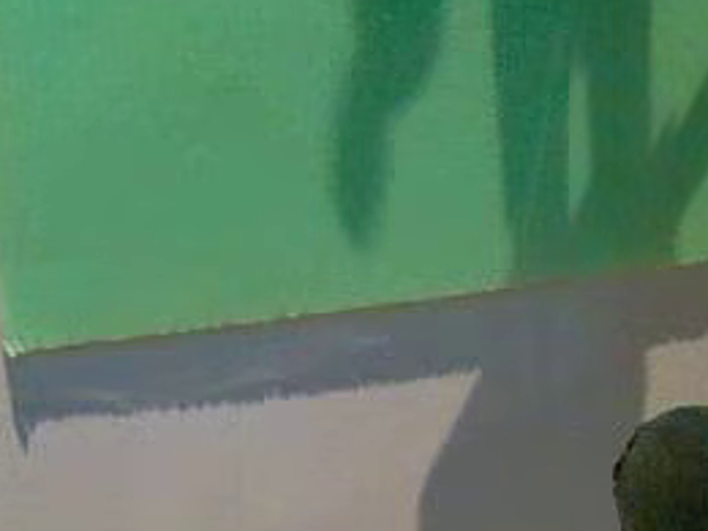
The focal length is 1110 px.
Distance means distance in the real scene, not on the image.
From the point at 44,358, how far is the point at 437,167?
0.446 ft

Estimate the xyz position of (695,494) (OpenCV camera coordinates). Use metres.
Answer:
(0.028, 0.019, 0.093)

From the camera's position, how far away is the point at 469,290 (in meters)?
0.369

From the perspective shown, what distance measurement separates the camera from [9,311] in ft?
1.053

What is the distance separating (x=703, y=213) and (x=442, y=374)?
0.104 meters

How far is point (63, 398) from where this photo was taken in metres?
0.358

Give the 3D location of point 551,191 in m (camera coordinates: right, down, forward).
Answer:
(0.061, -0.023, 0.363)

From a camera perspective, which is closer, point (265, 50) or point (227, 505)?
point (265, 50)

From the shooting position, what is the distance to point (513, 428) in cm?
43.8

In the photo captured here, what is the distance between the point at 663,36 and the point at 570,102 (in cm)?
3.3

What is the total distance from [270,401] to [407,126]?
4.46 inches

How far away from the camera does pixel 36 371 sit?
347 millimetres

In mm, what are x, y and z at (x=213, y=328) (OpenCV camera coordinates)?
(-44, 20, 346)

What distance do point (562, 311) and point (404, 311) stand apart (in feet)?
0.207

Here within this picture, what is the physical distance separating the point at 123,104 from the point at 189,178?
0.030 m

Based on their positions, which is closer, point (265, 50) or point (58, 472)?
point (265, 50)

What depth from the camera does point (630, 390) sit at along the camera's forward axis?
446 millimetres

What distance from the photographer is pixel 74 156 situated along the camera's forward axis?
0.997 ft

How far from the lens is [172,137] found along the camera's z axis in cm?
31.1

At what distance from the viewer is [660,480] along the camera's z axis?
9.8 centimetres
